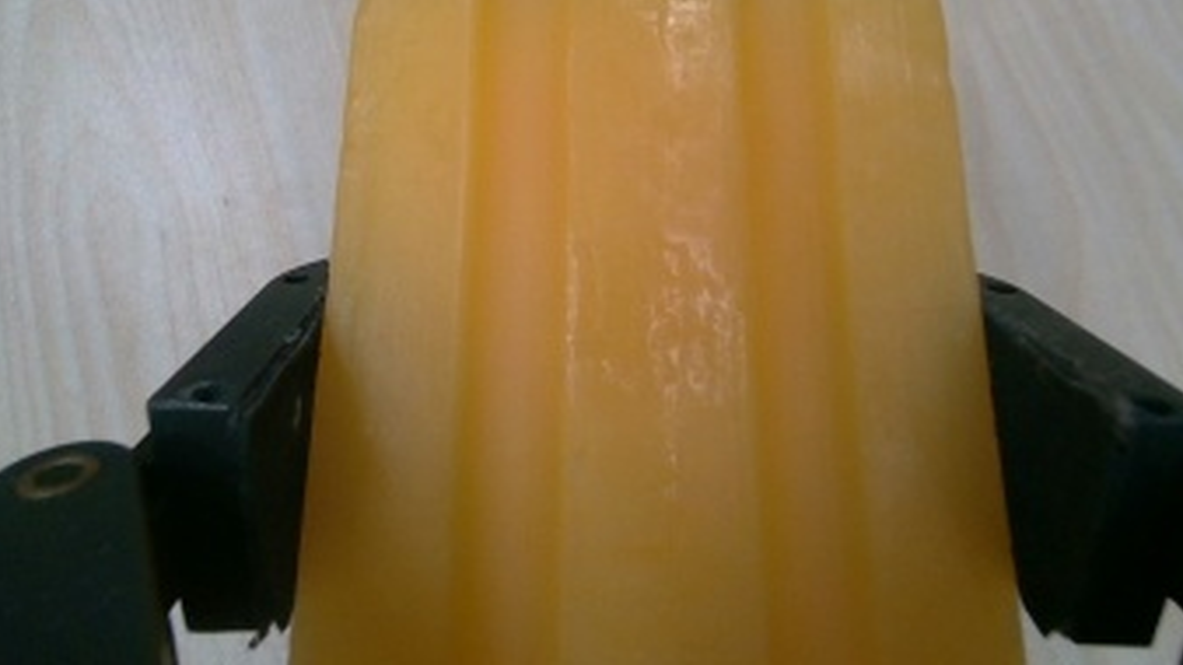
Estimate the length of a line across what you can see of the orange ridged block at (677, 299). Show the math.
Actual size ≈ 6.8 cm
Opposite edges: (330, 299), (978, 299)
Size in the image = 978 - 330 = 648 px
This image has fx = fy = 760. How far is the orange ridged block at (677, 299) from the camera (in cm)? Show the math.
Depth = focal length × actual size / size in the image = 760 × 6.8 / 648 = 8.0 cm
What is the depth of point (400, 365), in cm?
7.7
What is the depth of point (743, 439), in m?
0.075
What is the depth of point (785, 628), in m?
0.072
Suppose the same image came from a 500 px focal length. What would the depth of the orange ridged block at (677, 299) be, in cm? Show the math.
Depth = focal length × actual size / size in the image = 500 × 6.8 / 648 = 5.2 cm
